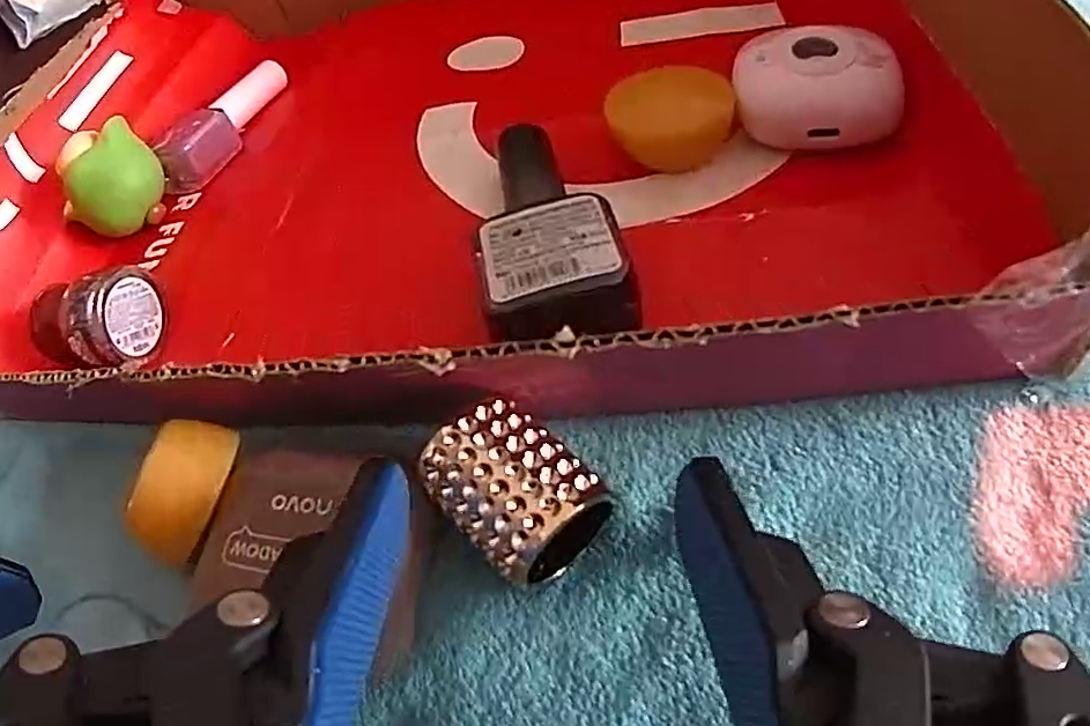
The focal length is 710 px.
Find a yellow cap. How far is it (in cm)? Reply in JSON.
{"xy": [668, 118], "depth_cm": 18.8}
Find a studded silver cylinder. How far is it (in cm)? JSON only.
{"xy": [514, 502], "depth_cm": 11.7}
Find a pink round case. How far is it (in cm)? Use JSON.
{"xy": [818, 86], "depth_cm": 17.4}
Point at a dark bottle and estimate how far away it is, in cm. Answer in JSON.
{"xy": [553, 251], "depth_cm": 15.5}
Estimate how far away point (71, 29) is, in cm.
95.8
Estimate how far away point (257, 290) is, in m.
0.20
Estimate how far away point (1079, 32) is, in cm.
8.9
